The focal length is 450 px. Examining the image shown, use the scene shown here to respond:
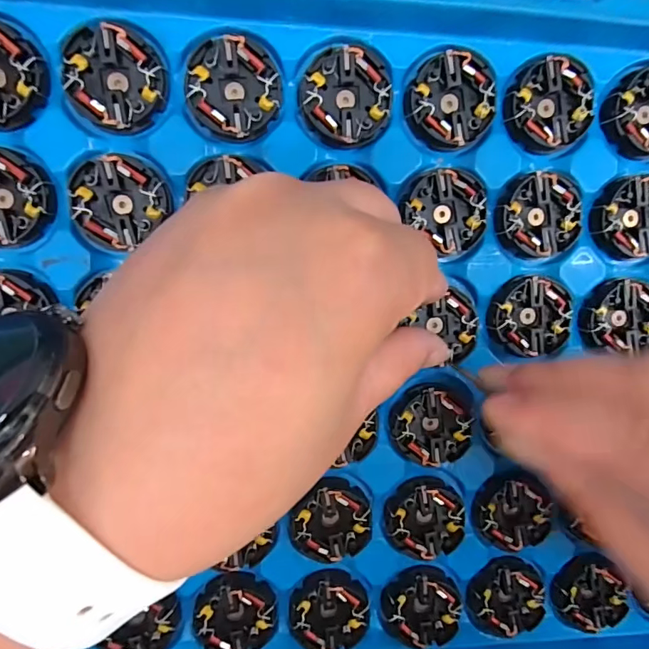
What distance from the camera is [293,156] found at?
160 mm

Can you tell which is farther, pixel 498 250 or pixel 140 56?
pixel 498 250

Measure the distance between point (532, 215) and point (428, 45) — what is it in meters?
0.07

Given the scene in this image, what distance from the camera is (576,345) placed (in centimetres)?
18.2

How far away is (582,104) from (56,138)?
0.18 metres

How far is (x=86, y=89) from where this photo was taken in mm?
145

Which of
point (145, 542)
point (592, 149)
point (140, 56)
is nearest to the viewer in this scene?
point (145, 542)

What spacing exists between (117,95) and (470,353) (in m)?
0.15

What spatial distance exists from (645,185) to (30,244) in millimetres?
224

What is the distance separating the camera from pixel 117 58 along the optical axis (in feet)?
0.47

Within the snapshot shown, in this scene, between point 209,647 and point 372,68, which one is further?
point 209,647

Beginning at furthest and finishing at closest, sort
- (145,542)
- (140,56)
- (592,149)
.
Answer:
(592,149) > (140,56) > (145,542)

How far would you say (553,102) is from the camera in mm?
168

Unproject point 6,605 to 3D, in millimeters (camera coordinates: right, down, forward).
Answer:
(-56, 49, 79)

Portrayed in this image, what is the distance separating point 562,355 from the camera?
0.18 meters

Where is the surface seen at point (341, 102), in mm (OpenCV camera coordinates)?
(6, -79, 159)

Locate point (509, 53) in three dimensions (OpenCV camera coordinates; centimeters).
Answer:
(6.6, -9.7, 16.1)

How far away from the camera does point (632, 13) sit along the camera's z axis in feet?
0.50

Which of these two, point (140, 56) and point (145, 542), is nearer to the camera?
point (145, 542)

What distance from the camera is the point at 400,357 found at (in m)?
0.14

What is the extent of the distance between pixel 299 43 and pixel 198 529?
0.15m

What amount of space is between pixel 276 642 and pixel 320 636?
18mm

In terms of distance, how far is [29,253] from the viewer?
0.506ft
